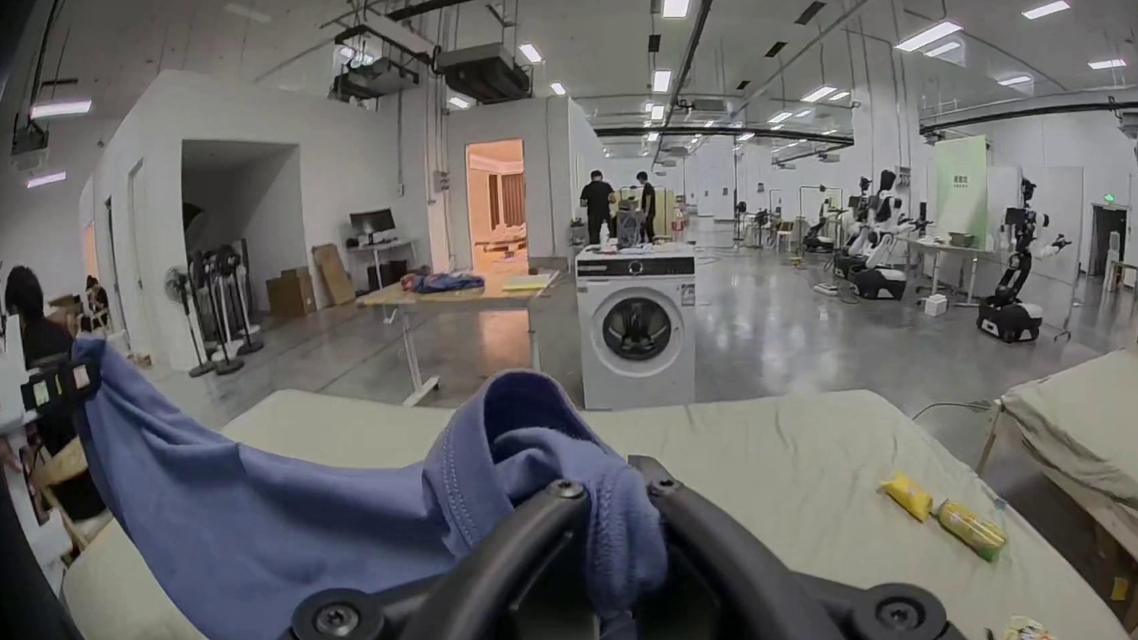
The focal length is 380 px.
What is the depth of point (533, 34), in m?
7.099
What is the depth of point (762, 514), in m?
0.592
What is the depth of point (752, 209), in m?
7.617
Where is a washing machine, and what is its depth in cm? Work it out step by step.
Pixel: (634, 294)
Edge pixels: (580, 330), (689, 324)
Apparent size = √((689 − 580)² + (330 − 324)²) = 109 px
Actual size ≈ 55.5 cm
Depth = focal length × actual size / apparent size = 380 × 55.5 / 109 = 193.5 cm
